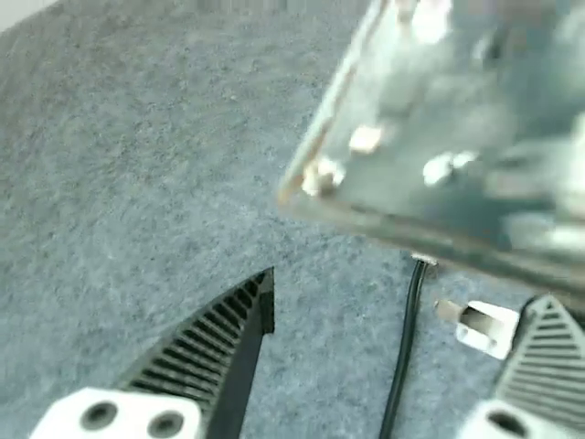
[request] Determine whether the surface at 327,142 or the white plug at pixel 480,324 is closer to the camera.
[reply] white plug at pixel 480,324
[request] how far away is the surface at 15,302 from the camera in this shot
(in mm) Digits only.
[reply] 248
[request] depth of the surface at 90,283
(in mm) Digits only.
[reply] 242
[request] Along the viewing direction, how far away is the surface at 71,200? (in mm) Digits only.
[reply] 267
[request] Give the depth of the surface at 128,345 relative to the camera. (in mm) Digits only.
[reply] 223
[request] What is the Euclidean distance between the surface at 71,200 and the white plug at pixel 480,324? (in mm) Digits only.
[reply] 247
